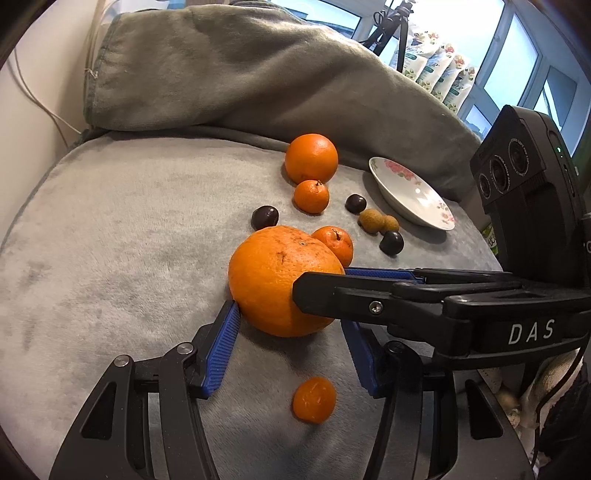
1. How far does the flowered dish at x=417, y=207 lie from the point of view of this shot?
Maybe 34.3 centimetres.
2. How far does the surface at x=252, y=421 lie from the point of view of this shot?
Maybe 9.5 centimetres.
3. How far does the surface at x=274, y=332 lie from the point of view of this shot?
Maybe 11.4 centimetres.
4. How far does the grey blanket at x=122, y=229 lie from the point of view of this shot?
Maybe 14.5 centimetres.
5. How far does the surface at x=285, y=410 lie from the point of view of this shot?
Maybe 10.5 centimetres.
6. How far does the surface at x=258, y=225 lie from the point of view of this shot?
Maybe 19.2 centimetres.
